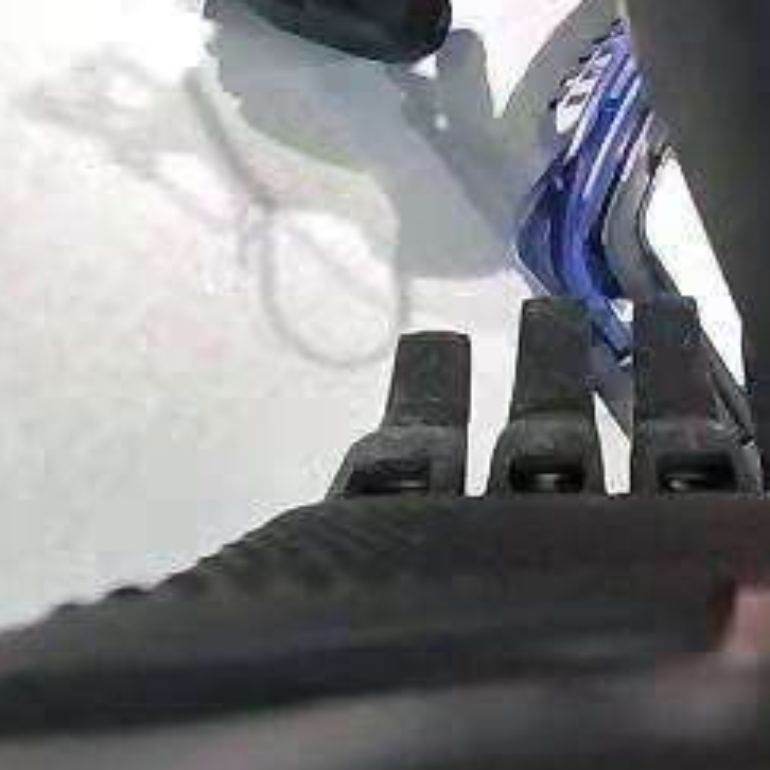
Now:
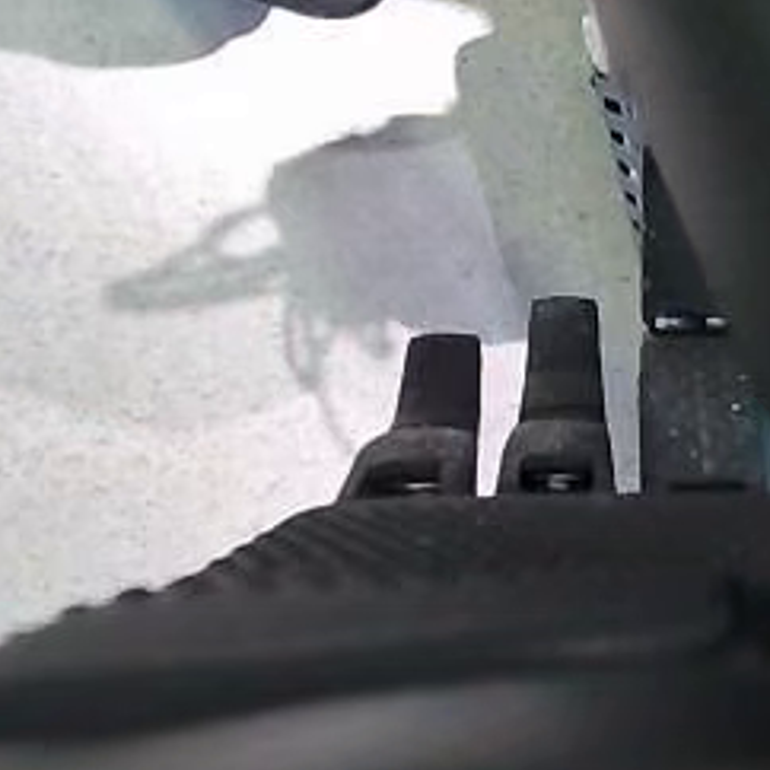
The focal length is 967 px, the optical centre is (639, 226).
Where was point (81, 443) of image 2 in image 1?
[63, 423]
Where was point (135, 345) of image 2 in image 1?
[72, 338]
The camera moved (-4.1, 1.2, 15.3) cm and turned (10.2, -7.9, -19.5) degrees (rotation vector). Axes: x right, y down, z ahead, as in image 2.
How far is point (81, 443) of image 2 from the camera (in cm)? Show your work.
Same point in image 1: (63, 423)
Lens distortion: small
Corrected for the turn = (63, 423) rotated by (-10.2, 7.9, 19.5) degrees = (155, 407)
Shift in x = 155 - 81 = 74 px
Pixels from centre = 155 - 639 = -484 px
Depth = (focal length × move right - pixels from centre × move ahead) / shift = (967 × (-4.1) - (-484) × 15.3) / 74 = (-3964.7 - (-7405.2)) / 74 = 3440.5 / 74 = 46.5 cm
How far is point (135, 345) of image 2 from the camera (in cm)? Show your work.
Same point in image 1: (72, 338)
Lens distortion: small
Corrected for the turn = (72, 338) rotated by (-10.2, 7.9, 19.5) degrees = (196, 333)
Shift in x = 196 - 135 = 61 px
Pixels from centre = 196 - 639 = -443 px
Depth = (focal length × move right - pixels from centre × move ahead) / shift = (967 × (-4.1) - (-443) × 15.3) / 61 = (-3964.7 - (-6777.9)) / 61 = 2813.2 / 61 = 46.1 cm
